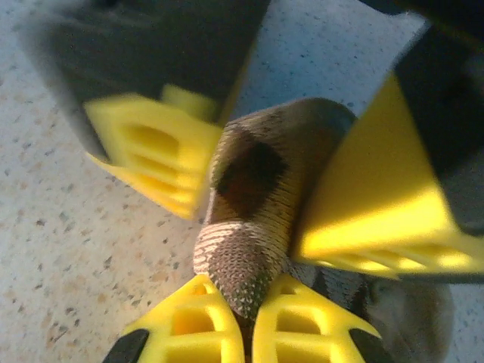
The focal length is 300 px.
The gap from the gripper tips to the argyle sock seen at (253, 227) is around 2.3 centimetres.
